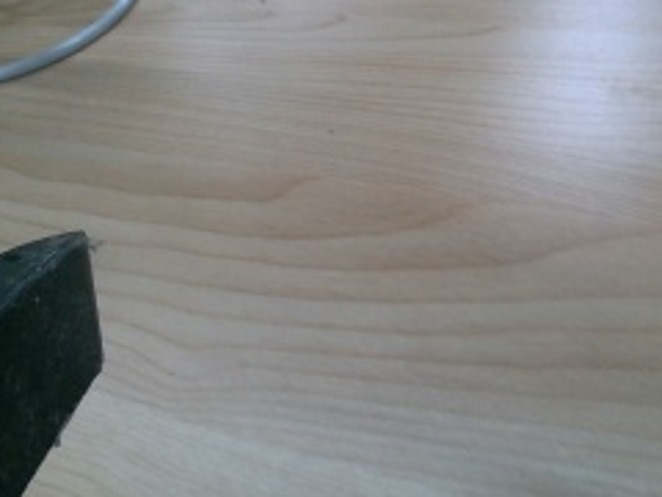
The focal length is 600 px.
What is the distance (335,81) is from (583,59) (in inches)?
3.68

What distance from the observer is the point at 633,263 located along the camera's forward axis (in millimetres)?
163

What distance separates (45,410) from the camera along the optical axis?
0.08m

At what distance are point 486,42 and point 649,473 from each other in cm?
16.5

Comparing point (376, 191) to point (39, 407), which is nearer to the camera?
point (39, 407)

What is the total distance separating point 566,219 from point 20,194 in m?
0.18

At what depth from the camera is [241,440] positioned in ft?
0.48

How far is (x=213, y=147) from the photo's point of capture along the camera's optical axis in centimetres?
21.1

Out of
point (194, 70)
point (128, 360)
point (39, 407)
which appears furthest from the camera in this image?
point (194, 70)

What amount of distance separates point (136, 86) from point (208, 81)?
29 mm

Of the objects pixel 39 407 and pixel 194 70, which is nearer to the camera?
pixel 39 407

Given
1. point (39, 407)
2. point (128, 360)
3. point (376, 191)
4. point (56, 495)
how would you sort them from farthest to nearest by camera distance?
point (376, 191) → point (128, 360) → point (56, 495) → point (39, 407)

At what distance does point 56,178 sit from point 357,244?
11.1 cm

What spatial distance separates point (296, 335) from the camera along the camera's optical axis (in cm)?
16.1

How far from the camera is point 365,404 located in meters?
0.15

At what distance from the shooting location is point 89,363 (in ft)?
0.29

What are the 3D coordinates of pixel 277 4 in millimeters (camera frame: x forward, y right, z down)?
(267, -24, -111)

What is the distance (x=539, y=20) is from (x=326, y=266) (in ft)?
0.47

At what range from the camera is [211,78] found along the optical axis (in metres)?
0.24

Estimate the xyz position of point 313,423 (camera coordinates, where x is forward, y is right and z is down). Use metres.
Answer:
(0.146, -0.004, 0.042)

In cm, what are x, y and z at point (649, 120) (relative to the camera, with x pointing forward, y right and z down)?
(19.5, 10.6, -4.3)

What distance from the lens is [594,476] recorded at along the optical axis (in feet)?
0.43

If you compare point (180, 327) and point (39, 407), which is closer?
point (39, 407)
